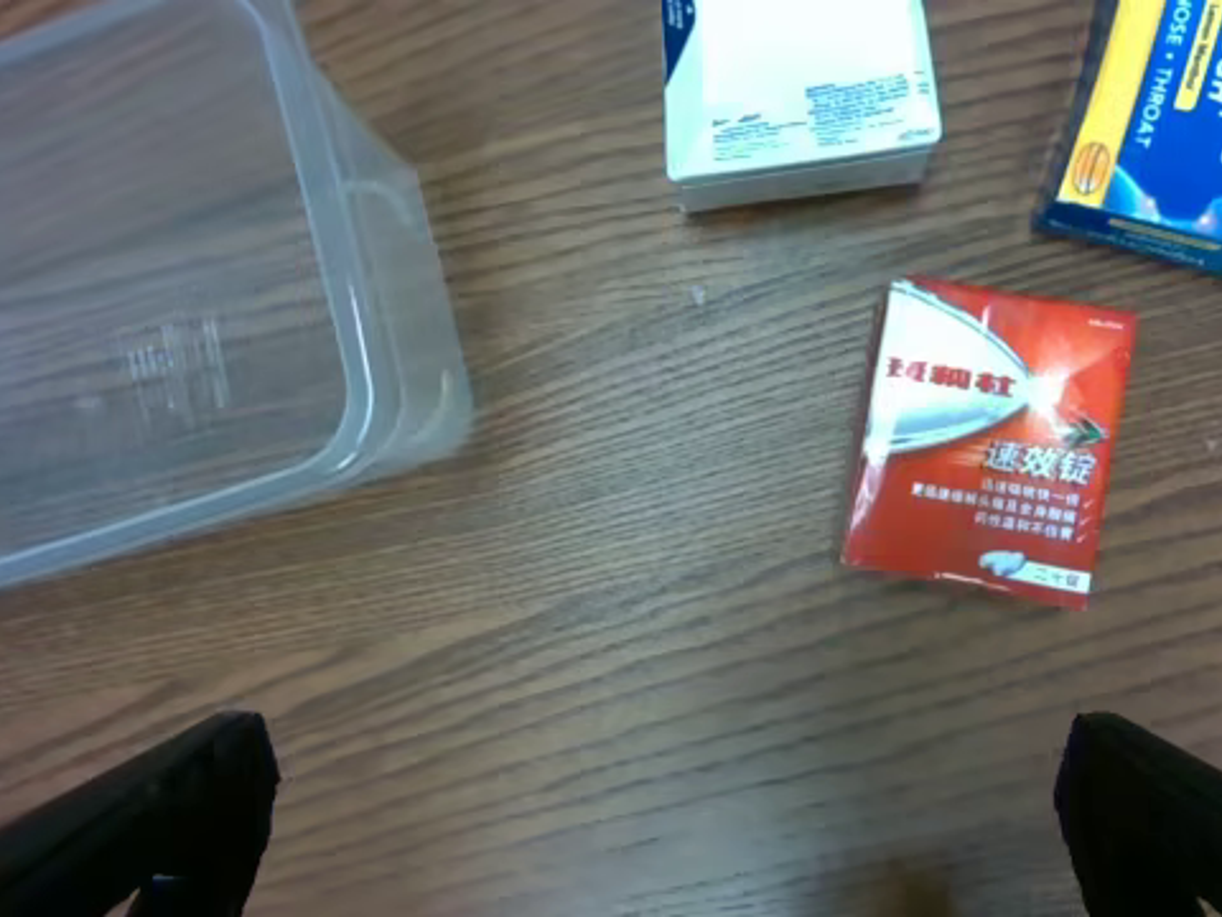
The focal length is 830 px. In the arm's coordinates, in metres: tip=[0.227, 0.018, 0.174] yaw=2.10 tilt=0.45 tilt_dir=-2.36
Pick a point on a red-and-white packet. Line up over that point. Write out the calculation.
Red-and-white packet: pixel (999, 380)
Going straight down, the gripper lands at: (723, 562)
Gap right in the image ≈ 0.080 m
Gap up in the image ≈ 0.058 m
Image right, in the arm's axes = (cos(yaw), sin(yaw)) = (cos(2.10), sin(2.10)) = (-0.505, 0.863)
Image up, in the arm's axes = (-sin(yaw), cos(yaw)) = (-0.863, -0.505)
Move = gap right × image right + gap up × image up = 0.080 × (-0.505, 0.863) + 0.058 × (-0.863, -0.505) = (-0.090, 0.040) m
New position = tip + move = (0.227, 0.018) + (-0.090, 0.040) = (0.137, 0.058) m
Distance to move = √((-0.090)² + 0.040²) = 0.098 m
Lined up before the move (within 0.02 m)? 0.098 ≥ 0.02, so no
